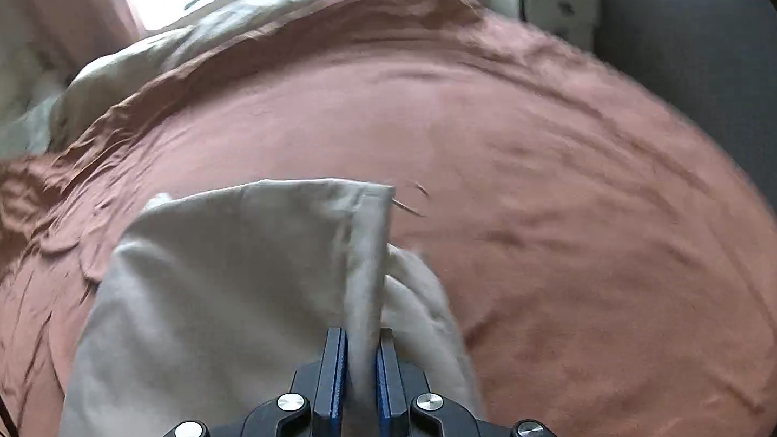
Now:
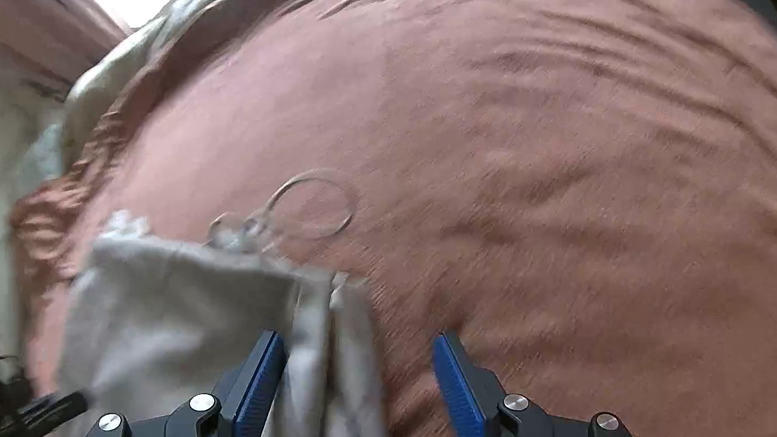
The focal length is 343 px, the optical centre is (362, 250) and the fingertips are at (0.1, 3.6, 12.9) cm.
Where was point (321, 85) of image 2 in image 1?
[374, 135]
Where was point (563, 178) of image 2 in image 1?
[550, 218]
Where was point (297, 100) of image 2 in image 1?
[354, 140]
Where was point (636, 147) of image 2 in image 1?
[587, 205]
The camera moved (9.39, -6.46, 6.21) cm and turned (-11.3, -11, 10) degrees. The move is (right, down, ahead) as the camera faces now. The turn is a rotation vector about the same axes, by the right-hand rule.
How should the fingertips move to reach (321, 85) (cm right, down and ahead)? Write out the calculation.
In image 1: (374, 135)
Lens distortion: small
Corrected for the turn = (374, 135) rotated by (11.3, 11, -10) degrees = (416, 43)
Shift in x = 416 - 321 = 95 px
Pixels from centre = 416 - 362 = 54 px
Depth = (focal length · move right - pixels from centre · move ahead) / shift = (343 · 9.39 - 54 · 6.21) / 95 = (3220.77 - 335.34) / 95 = 2885.43 / 95 = 30.4 cm
Right of the camera ≈ -4.0 cm
Down from the camera ≈ -16.1 cm
From the fingertips = (right, down, depth) - fingertips = (-4.0, -16.1, 30.4) - (0.1, 3.6, 12.9) = (-4.1, -19.7, 17.5) cm
Would the fingertips close on that exact spot? no
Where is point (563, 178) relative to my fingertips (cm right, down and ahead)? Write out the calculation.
In image 1: (550, 218)
Lens distortion: too large to triangulate
Depth ≈ 15.1 cm
Right of the camera ≈ 10.3 cm
Down from the camera ≈ -3.7 cm
From the fingertips = (right, down, depth) - fingertips = (10.3, -3.7, 15.1) - (0.1, 3.6, 12.9) = (10.2, -7.3, 2.2) cm
Would the fingertips close on that exact spot? no
